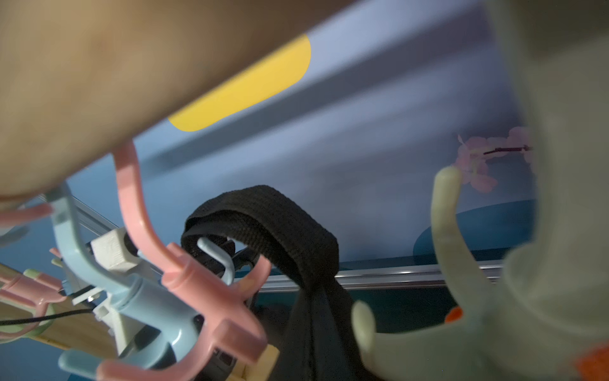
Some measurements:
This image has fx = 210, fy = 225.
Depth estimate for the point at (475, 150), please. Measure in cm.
Roughly 30.0 cm from the viewpoint.
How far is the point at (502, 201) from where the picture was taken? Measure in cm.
The depth is 34.4 cm.
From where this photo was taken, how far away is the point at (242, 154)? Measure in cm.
About 38.1 cm.
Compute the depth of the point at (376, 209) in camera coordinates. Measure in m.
Its depth is about 0.412 m.
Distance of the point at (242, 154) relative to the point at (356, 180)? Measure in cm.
The distance is about 20.8 cm.
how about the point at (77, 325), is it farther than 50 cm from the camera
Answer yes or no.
no
